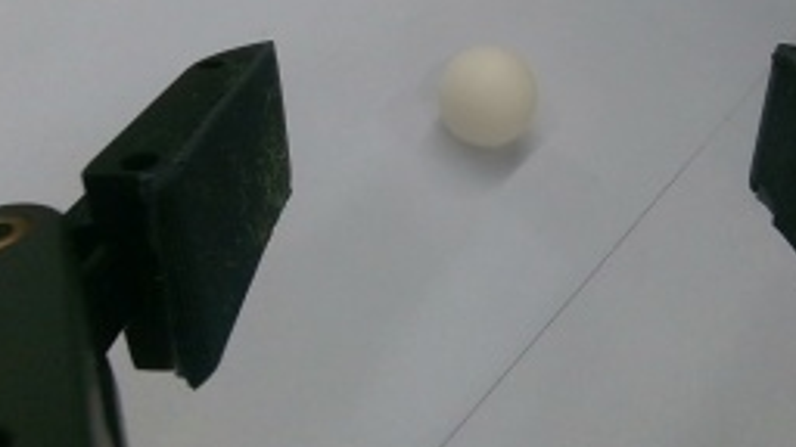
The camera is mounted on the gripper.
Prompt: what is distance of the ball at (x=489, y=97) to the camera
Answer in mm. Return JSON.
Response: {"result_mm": 256}

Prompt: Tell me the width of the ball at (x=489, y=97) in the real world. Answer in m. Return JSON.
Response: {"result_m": 0.039}

